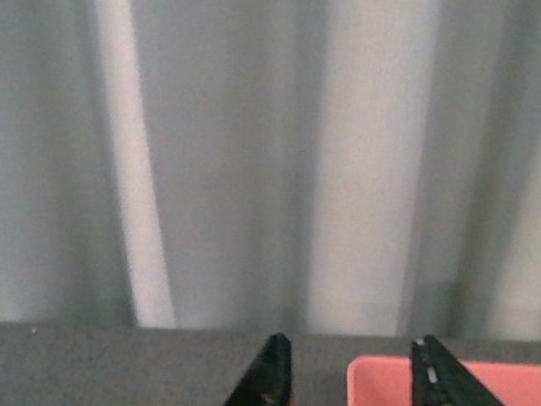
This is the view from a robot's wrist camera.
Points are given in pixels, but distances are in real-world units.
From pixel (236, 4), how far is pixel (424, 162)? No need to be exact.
Roughly 184mm.
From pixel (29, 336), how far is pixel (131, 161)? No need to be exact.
Roughly 203mm.
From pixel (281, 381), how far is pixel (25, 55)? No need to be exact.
Roughly 478mm.
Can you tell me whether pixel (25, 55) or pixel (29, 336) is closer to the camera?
Pixel (25, 55).
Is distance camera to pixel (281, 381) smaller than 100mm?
Yes.
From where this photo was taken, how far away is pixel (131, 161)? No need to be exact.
Roughly 519mm.
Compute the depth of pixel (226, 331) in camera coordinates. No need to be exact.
Roughly 611mm.
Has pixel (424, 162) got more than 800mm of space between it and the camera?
No.
